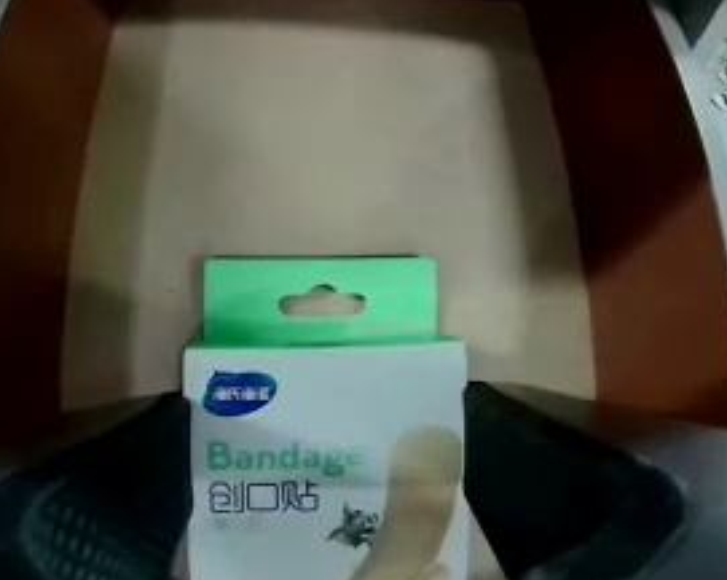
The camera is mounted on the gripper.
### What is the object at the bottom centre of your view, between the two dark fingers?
A box of bandages

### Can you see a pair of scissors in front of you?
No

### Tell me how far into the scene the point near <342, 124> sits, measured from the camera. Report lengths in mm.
Around 129mm.

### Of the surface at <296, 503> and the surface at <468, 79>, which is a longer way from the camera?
The surface at <468, 79>.

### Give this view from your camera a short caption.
Gripper holding a bandage box over a tan-bottomed container

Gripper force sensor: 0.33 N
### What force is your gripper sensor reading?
0.33 N

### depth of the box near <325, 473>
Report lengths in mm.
Around 94mm.

